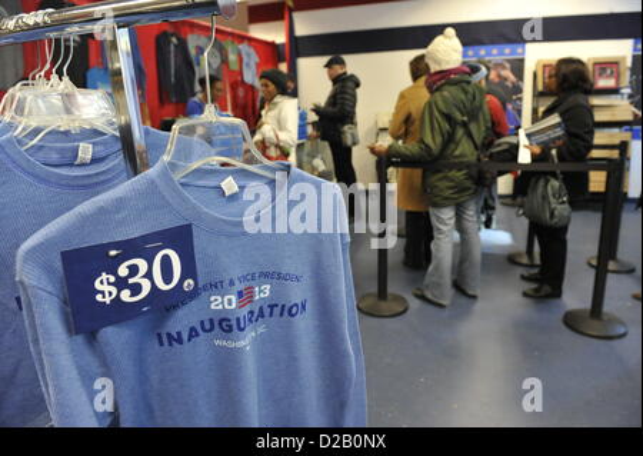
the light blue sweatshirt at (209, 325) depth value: 138.0 centimetres
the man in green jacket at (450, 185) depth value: 407.3 centimetres
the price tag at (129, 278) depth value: 126.8 centimetres
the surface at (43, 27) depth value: 138.8 centimetres
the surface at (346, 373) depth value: 157.5 centimetres
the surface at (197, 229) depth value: 133.3 centimetres
